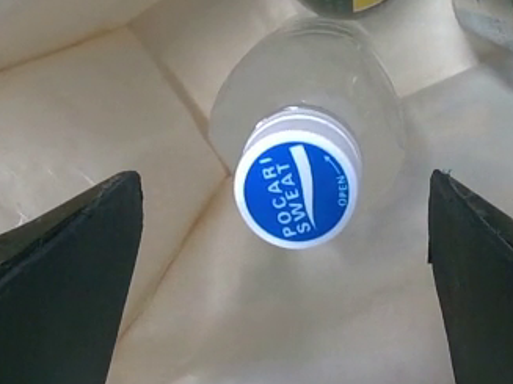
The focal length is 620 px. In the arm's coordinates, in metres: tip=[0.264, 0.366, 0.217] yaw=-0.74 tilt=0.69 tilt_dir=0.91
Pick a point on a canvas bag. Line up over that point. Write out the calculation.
Canvas bag: pixel (334, 375)
Spot straight below the gripper: (281, 185)
Error right in the picture ≈ 0.013 m
Error up in the picture ≈ -0.047 m
Picture right, in the arm's axes = (cos(yaw), sin(yaw)) = (cos(-0.74), sin(-0.74)) = (0.738, -0.674)
Picture up, in the arm's axes = (-sin(yaw), cos(yaw)) = (0.674, 0.738)
Move = error right · picture right + error up · picture up = 0.013 · (0.738, -0.674) + (-0.047) · (0.674, 0.738) = (-0.022, -0.043) m
Goal = tip + move = (0.264, 0.366) + (-0.022, -0.043) = (0.242, 0.323) m
Distance to move = √((-0.022)² + (-0.043)²) = 0.048 m
Already lined up (within 0.02 m)? 0.048 ≥ 0.02, so no
